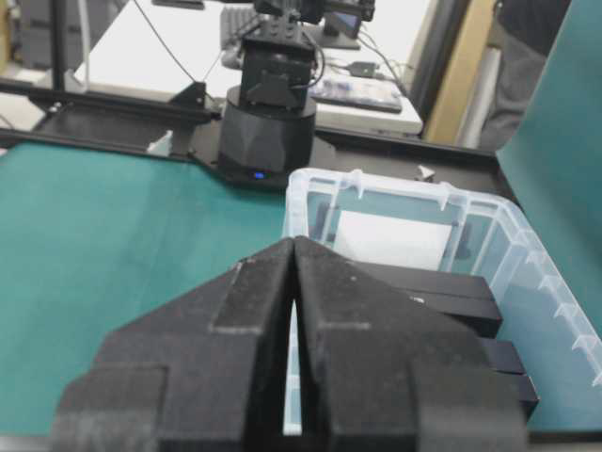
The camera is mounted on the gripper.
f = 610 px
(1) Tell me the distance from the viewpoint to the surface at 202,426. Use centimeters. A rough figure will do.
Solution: 8
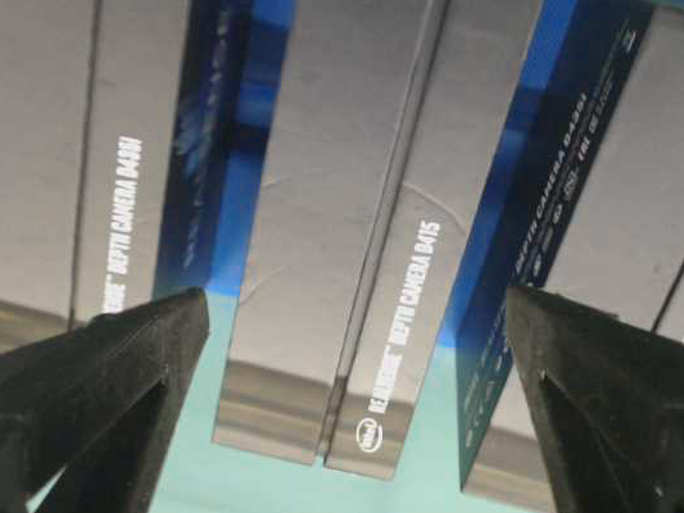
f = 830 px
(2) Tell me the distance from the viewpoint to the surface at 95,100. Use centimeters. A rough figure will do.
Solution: 20
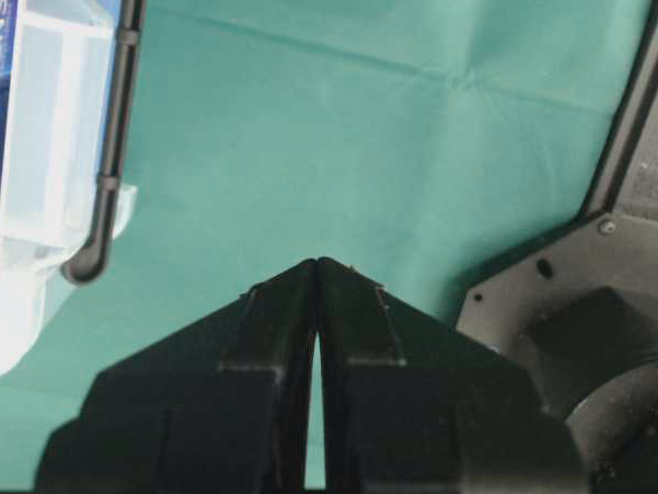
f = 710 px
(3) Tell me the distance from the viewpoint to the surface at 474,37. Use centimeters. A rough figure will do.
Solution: 38
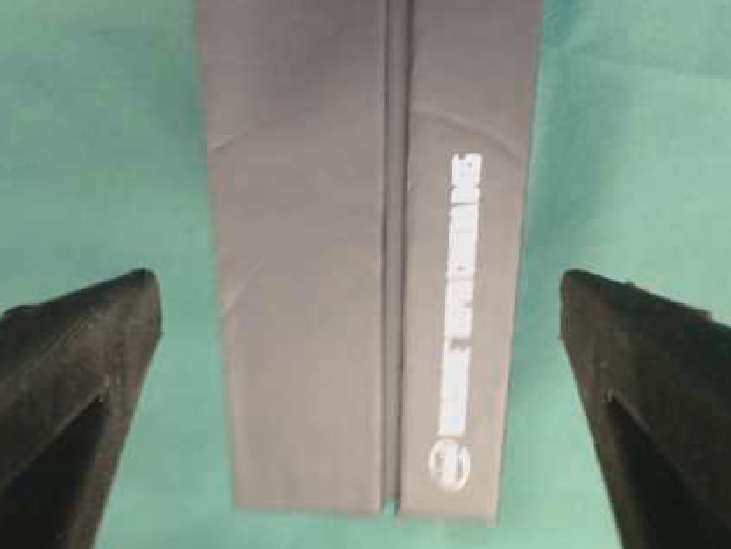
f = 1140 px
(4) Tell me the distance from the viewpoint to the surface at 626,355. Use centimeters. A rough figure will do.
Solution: 13
